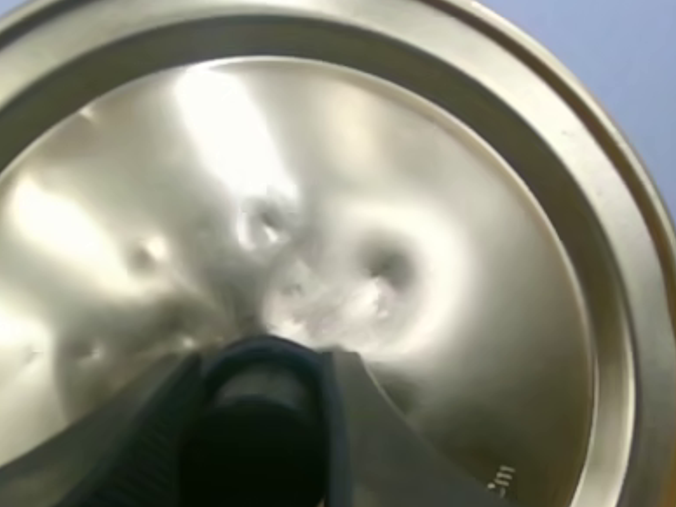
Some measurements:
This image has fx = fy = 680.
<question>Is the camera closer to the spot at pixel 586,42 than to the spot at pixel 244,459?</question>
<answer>No.</answer>
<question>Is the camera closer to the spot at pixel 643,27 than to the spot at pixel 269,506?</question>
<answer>No.</answer>
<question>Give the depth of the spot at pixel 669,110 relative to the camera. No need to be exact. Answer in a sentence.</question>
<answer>The spot at pixel 669,110 lies at roughly 383 mm from the camera.</answer>
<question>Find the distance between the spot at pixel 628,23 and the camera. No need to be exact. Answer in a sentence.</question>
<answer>Relative to the camera, the spot at pixel 628,23 sits at a depth of 364 mm.</answer>
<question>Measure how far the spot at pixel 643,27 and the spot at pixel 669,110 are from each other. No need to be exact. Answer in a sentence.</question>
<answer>The 3D distance between the spot at pixel 643,27 and the spot at pixel 669,110 comes to 51 mm.</answer>
